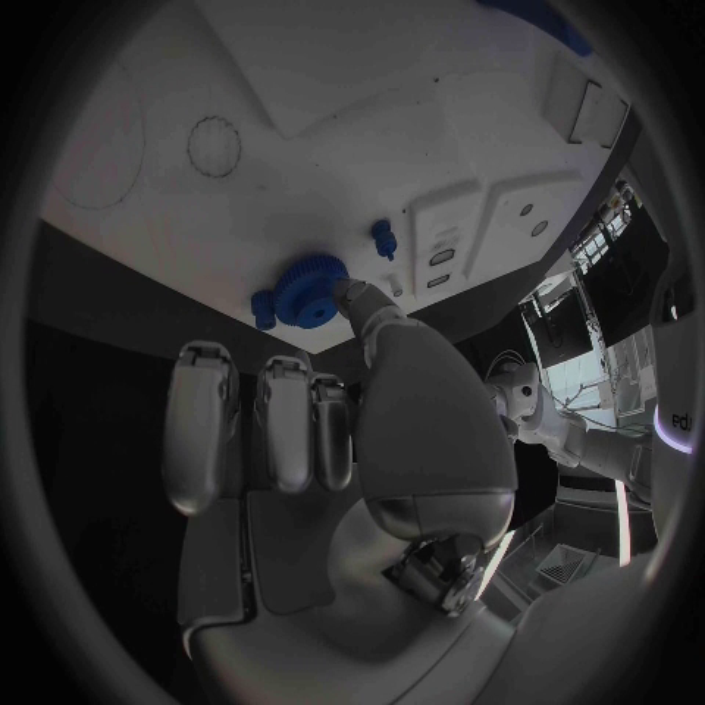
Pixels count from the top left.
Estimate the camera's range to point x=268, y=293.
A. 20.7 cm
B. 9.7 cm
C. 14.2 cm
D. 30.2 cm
C.

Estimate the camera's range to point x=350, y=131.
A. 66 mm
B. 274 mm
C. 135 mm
A.

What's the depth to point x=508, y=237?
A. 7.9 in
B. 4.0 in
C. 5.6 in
C.

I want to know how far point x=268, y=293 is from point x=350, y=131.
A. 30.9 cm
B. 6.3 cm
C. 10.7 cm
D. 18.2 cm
C.

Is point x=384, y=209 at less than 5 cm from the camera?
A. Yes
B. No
B.

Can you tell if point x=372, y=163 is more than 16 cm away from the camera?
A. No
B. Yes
A.

